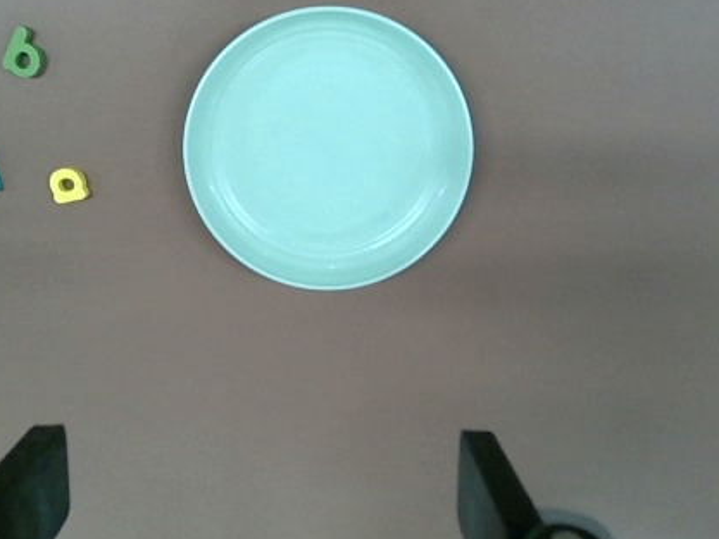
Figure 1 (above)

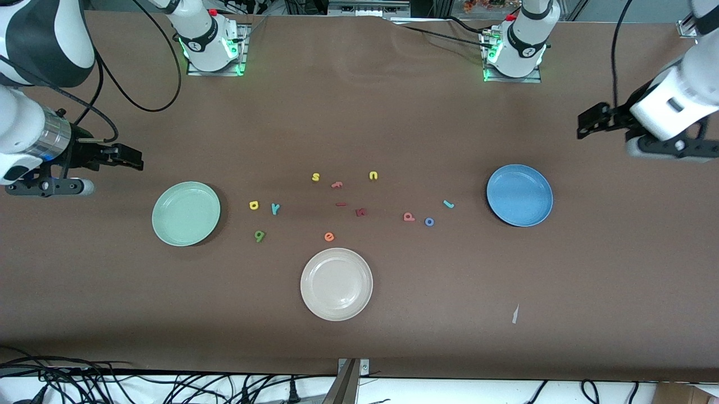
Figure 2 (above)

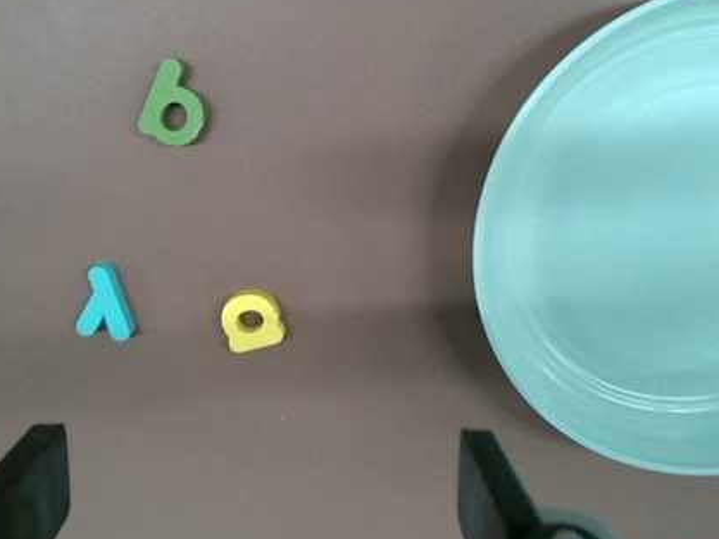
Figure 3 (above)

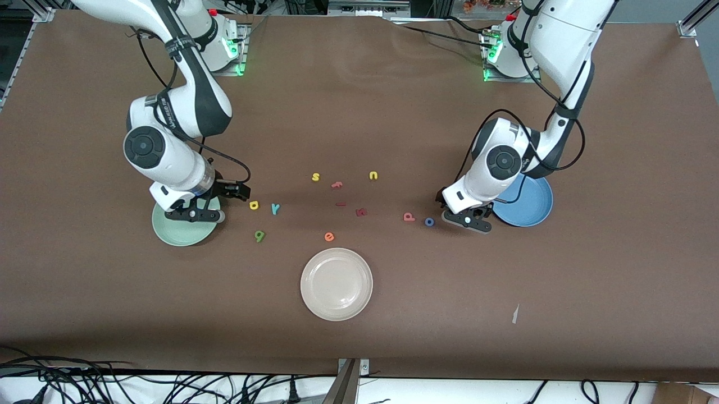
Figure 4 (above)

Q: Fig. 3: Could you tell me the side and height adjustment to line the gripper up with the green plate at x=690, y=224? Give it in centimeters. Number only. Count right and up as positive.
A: (16.8, 3.8)
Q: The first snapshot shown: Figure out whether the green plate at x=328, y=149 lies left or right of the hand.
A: right
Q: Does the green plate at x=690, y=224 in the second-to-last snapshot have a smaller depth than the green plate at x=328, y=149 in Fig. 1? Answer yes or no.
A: yes
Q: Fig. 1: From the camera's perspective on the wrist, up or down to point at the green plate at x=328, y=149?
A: up
